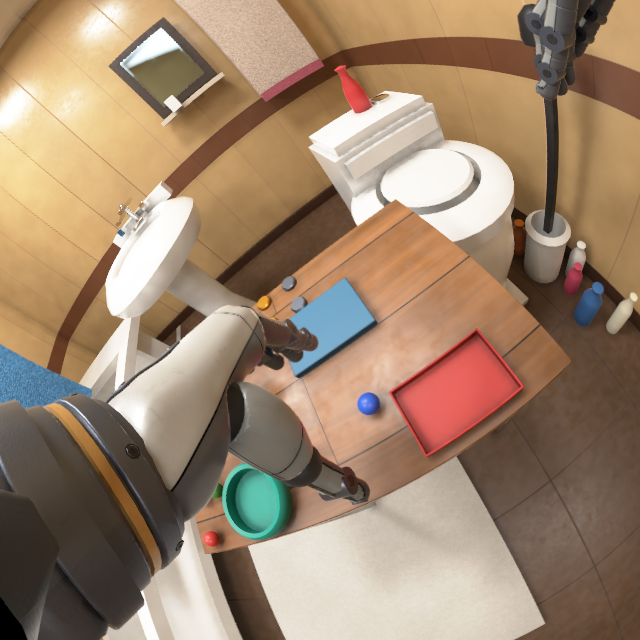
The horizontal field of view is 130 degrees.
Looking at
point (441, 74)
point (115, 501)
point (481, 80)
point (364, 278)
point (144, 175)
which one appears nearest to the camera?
point (115, 501)

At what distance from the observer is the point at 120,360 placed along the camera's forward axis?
4.330 ft

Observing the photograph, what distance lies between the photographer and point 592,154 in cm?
47.7

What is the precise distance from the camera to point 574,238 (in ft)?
2.65

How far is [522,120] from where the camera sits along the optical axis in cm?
66.4

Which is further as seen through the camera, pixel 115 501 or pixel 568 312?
pixel 568 312

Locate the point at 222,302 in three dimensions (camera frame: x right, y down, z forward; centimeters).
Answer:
(-47.5, -8.5, 131.9)

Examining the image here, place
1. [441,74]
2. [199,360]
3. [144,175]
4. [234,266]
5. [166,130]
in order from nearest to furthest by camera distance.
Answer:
[199,360] < [441,74] < [166,130] < [144,175] < [234,266]

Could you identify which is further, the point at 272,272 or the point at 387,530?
the point at 272,272

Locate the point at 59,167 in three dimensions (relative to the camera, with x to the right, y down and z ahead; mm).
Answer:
(-1648, -965, 1049)

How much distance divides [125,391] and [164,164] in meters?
1.91

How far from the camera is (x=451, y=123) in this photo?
3.496 ft

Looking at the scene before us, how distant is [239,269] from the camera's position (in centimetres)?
216.6

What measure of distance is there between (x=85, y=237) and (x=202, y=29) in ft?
5.11

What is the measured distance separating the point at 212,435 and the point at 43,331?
2886mm

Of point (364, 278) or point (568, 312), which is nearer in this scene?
point (364, 278)

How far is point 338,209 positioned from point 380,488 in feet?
6.19

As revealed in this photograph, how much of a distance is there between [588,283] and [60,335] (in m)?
3.69

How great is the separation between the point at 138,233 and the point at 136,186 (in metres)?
0.61

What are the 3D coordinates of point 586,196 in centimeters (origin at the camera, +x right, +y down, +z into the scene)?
(95.2, -44.1, 61.7)

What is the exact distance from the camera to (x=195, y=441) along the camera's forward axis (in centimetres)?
6.8

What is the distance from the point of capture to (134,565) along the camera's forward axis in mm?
35

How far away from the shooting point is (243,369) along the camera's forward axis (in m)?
0.11
